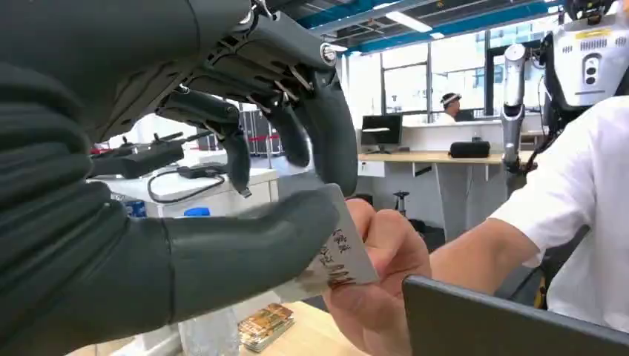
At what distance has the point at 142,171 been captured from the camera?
56.8 centimetres

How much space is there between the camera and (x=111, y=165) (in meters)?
0.56

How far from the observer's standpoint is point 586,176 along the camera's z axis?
42.3 centimetres

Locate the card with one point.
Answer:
(342,259)

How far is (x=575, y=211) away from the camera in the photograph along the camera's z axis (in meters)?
0.42

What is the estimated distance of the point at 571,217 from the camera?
424mm
